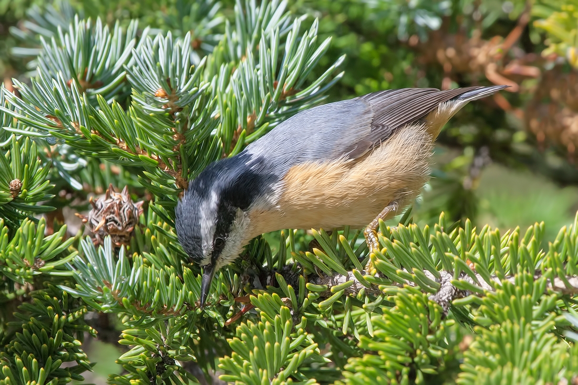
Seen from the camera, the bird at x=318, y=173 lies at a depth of 22.2 centimetres.
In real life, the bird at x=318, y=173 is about 11.3 centimetres long.
